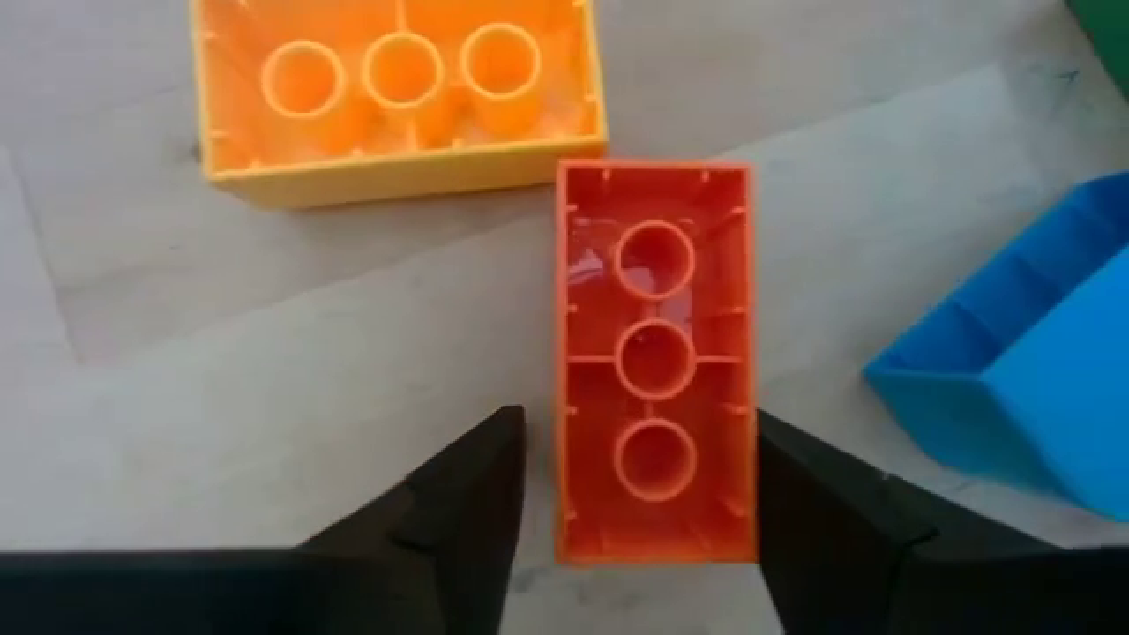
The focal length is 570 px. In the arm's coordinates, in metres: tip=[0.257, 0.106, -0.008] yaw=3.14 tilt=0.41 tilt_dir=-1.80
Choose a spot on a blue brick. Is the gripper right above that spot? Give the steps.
Blue brick: pixel (1024, 380)
Going straight down, the gripper lands at: (621, 422)
Error right in the picture ≈ 0.056 m
Error up in the picture ≈ 0.009 m
Picture right, in the arm's axes = (cos(yaw), sin(yaw)) = (cos(3.14), sin(3.14)) = (-1.000, 0.002)
Picture up, in the arm's axes = (-sin(yaw), cos(yaw)) = (-0.002, -1.000)
Move = error right × picture right + error up × picture up = 0.056 × (-1.000, 0.002) + 0.009 × (-0.002, -1.000) = (-0.056, -0.009) m
Target = tip + move = (0.257, 0.106) + (-0.056, -0.009) = (0.201, 0.097) m
Length of the move = √((-0.056)² + (-0.009)²) = 0.057 m
Lined up (within 0.02 m)? 0.057 ≥ 0.02, so no
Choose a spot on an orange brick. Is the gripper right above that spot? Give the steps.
Orange brick: pixel (655, 406)
Going straight down, the gripper lands at: (621, 422)
Error right in the picture ≈ 0.002 m
Error up in the picture ≈ 0.005 m
Picture right, in the arm's axes = (cos(yaw), sin(yaw)) = (cos(3.14), sin(3.14)) = (-1.000, 0.002)
Picture up, in the arm's axes = (-sin(yaw), cos(yaw)) = (-0.002, -1.000)
Move = error right × picture right + error up × picture up = 0.002 × (-1.000, 0.002) + 0.005 × (-0.002, -1.000) = (-0.002, -0.005) m
Target = tip + move = (0.257, 0.106) + (-0.002, -0.005) = (0.255, 0.101) m
Length of the move = √((-0.002)² + (-0.005)²) = 0.005 m
Lined up (within 0.02 m)? 0.005 < 0.02, so yes
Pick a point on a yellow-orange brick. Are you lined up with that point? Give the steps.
Yellow-orange brick: pixel (403, 89)
Going straight down, the gripper lands at: (621, 422)
Error right in the picture ≈ -0.037 m
Error up in the picture ≈ 0.055 m
Picture right, in the arm's axes = (cos(yaw), sin(yaw)) = (cos(3.14), sin(3.14)) = (-1.000, 0.002)
Picture up, in the arm's axes = (-sin(yaw), cos(yaw)) = (-0.002, -1.000)
Move = error right × picture right + error up × picture up = -0.037 × (-1.000, 0.002) + 0.055 × (-0.002, -1.000) = (0.037, -0.055) m
Target = tip + move = (0.257, 0.106) + (0.037, -0.055) = (0.294, 0.051) m
Length of the move = √(0.037² + (-0.055)²) = 0.066 m
Lined up (within 0.02 m)? 0.066 ≥ 0.02, so no
